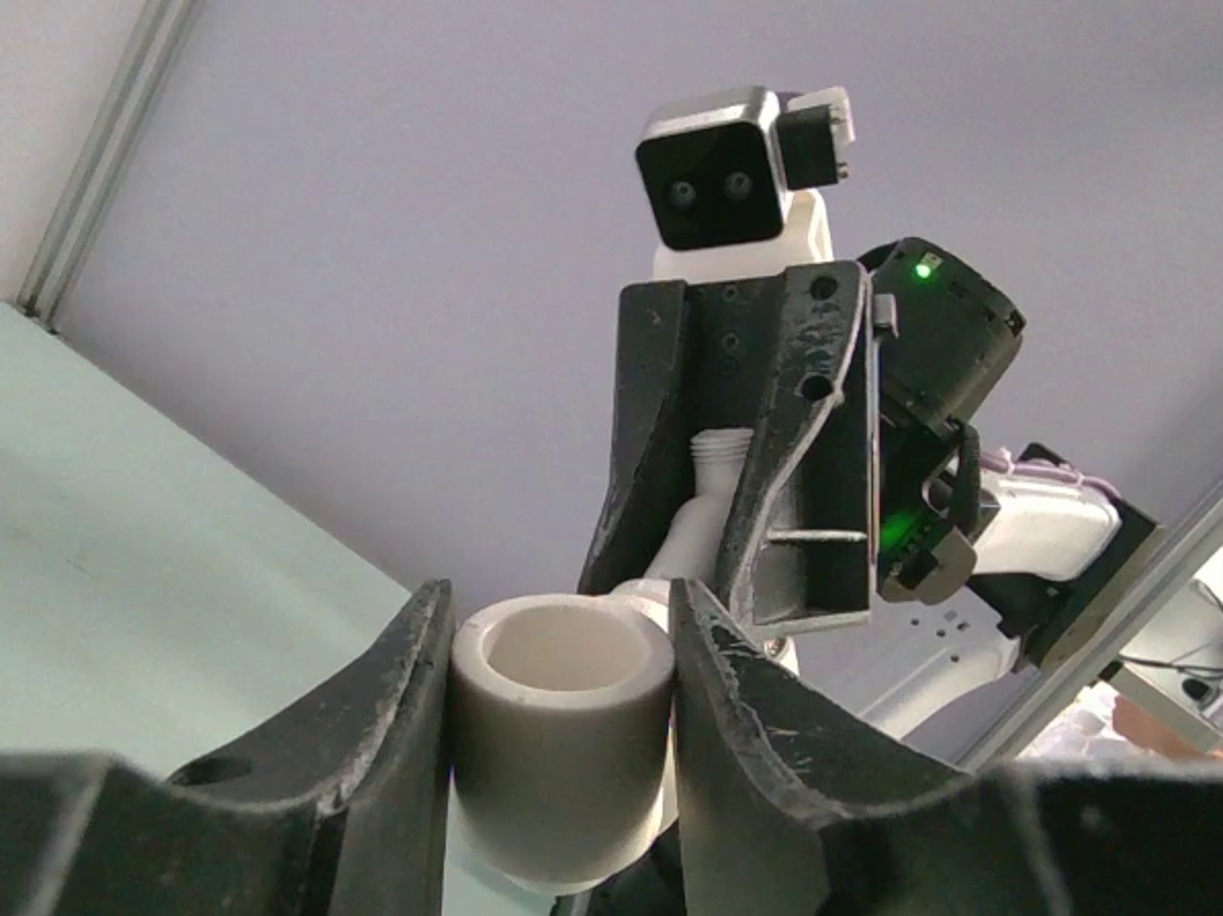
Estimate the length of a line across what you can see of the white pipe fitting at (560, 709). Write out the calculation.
Actual span ≈ 4.3 cm
Opposite edges: (553, 888), (566, 596)
Span in pixels = sqrt((566 - 553)^2 + (888 - 596)^2) = 292 px
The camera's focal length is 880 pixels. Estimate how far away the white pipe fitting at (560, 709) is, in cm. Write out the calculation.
Distance = focal length * actual span / span in pixels = 880 * 4.3 / 292 = 13.0 cm
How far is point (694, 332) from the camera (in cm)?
26.6
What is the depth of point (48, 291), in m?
0.890
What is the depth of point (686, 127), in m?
0.262
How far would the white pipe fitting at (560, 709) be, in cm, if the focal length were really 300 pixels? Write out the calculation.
Distance = focal length * actual span / span in pixels = 300 * 4.3 / 292 = 4.4 cm
